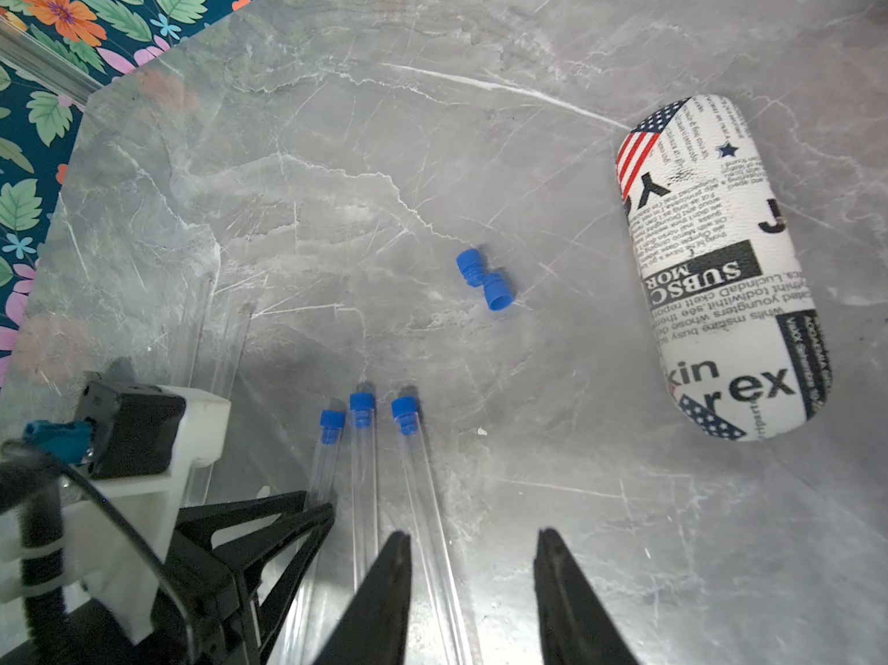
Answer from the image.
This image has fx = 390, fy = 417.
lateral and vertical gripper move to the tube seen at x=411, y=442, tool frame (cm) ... left: 3.3, then down: 8.1
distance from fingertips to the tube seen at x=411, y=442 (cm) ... 15.5
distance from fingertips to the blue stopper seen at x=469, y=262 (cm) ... 17.5
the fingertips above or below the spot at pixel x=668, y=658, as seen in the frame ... above
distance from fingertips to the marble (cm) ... 33.7
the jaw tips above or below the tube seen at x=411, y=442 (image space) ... below
